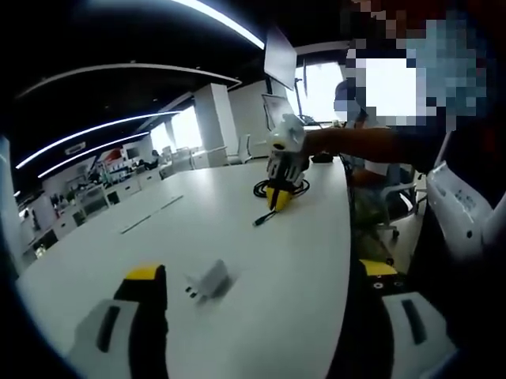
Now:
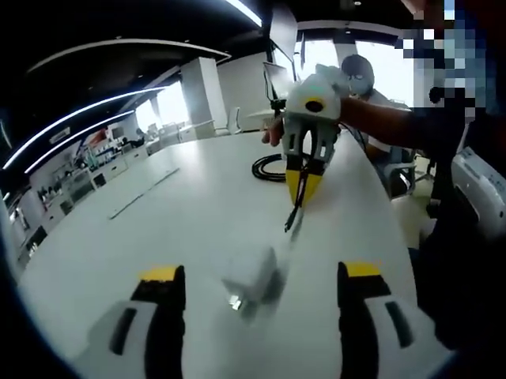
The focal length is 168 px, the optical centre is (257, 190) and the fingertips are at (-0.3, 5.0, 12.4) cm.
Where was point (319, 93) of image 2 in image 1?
[279, 137]
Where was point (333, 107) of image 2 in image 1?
[293, 144]
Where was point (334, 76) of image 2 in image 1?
[292, 122]
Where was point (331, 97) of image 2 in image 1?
[289, 138]
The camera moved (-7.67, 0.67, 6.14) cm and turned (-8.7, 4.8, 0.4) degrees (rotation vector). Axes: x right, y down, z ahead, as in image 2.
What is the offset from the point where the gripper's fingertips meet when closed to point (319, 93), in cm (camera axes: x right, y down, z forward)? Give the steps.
Match in image 1: (279, 137)
Lens distortion: too large to triangulate
Estimated depth ~ 17.9 cm
Right of the camera ~ 7.9 cm
Down from the camera ~ -12.5 cm
From the fingertips = (right, down, depth) - fingertips = (7.9, -12.5, 17.9) - (-0.3, 5.0, 12.4) = (8.2, -17.5, 5.5) cm
Between the fingers? no
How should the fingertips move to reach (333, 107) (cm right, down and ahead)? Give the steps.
Match in image 1: (293, 144)
Lens distortion: too large to triangulate
Estimated depth ~ 18.9 cm
Right of the camera ~ 10.2 cm
Down from the camera ~ -11.1 cm
From the fingertips = (right, down, depth) - fingertips = (10.2, -11.1, 18.9) - (-0.3, 5.0, 12.4) = (10.5, -16.1, 6.5) cm
Between the fingers? no
